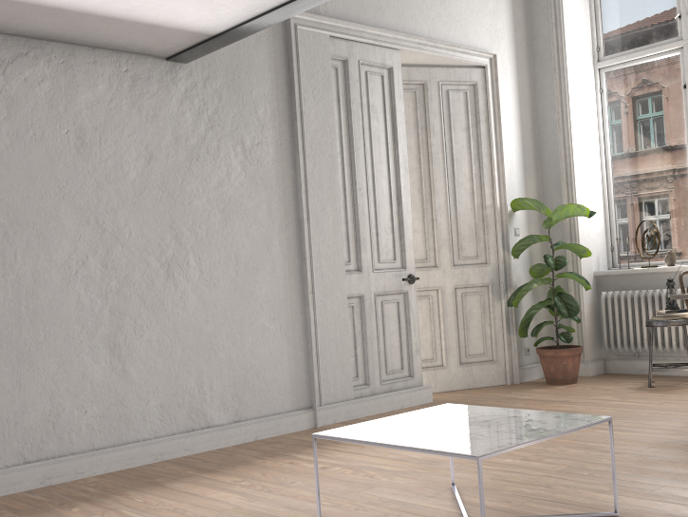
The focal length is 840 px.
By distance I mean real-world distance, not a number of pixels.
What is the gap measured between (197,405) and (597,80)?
5.03 m

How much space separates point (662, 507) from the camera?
11.2 feet

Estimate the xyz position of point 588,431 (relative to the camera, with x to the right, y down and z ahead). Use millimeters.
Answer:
(1473, 1043, 5076)

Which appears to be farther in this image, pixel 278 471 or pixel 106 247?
pixel 106 247

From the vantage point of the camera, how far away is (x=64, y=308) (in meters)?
4.69

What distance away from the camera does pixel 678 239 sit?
7.53 m

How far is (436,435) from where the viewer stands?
318 cm

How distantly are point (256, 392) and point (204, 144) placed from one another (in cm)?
165

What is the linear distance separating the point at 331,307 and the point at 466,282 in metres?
1.73

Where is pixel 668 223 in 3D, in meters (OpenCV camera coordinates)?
(2.90, -0.31, 7.59)

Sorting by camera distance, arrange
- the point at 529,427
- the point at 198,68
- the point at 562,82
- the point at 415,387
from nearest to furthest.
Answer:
the point at 529,427, the point at 198,68, the point at 415,387, the point at 562,82

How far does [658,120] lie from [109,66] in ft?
16.3

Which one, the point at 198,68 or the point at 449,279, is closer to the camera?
the point at 198,68

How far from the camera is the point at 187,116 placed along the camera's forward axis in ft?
17.5

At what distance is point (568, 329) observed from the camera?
746 cm

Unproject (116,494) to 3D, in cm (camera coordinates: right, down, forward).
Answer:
(-116, 120, 423)

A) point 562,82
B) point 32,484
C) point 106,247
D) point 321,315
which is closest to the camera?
point 32,484

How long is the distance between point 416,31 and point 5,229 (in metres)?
3.79

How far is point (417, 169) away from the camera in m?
7.25

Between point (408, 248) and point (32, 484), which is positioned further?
point (408, 248)

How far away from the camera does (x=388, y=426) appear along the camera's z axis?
3454 mm

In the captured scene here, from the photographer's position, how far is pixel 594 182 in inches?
312

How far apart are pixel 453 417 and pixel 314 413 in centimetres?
241
